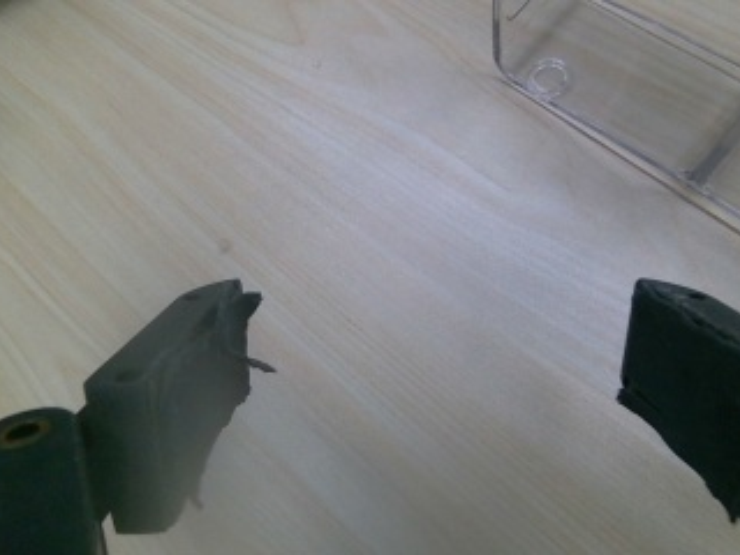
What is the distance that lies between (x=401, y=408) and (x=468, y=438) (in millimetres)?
24

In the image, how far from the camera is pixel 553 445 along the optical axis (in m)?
0.15

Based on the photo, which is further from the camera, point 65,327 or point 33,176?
point 33,176

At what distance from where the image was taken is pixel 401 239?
0.18 meters

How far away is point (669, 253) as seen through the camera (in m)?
0.16

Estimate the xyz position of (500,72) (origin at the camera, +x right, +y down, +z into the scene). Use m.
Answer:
(0.050, -0.078, 0.188)

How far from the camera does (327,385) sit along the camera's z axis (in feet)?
0.58

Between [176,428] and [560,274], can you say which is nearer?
[176,428]

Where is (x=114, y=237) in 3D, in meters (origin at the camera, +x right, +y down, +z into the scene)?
(-0.109, -0.017, 0.218)

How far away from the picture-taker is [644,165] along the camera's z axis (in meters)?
0.17

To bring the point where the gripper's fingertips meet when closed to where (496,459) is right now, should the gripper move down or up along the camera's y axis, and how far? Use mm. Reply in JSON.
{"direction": "down", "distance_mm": 51}

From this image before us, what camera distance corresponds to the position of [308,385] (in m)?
0.18

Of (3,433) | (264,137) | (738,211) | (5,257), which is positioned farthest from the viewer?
(5,257)

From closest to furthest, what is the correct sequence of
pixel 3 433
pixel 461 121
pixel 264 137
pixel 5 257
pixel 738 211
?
pixel 3 433 < pixel 738 211 < pixel 461 121 < pixel 264 137 < pixel 5 257

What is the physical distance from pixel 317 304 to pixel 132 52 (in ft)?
0.52

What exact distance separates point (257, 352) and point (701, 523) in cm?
15.1

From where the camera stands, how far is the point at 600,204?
16.8 centimetres

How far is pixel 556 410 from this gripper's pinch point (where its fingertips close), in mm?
73

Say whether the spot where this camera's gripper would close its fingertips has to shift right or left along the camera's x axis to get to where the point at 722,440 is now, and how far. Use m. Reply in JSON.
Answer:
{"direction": "right", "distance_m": 0.038}

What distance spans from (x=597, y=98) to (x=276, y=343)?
146 mm

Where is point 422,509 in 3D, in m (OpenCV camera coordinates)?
(0.017, 0.075, 0.160)

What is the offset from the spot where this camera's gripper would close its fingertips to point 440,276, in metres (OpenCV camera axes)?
(0.012, -0.007, 0.064)

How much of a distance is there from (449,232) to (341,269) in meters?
0.04

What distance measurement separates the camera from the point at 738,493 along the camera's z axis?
68mm

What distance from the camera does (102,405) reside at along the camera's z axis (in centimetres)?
6.5

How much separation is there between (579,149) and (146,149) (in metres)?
0.18

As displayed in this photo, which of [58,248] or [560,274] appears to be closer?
[560,274]
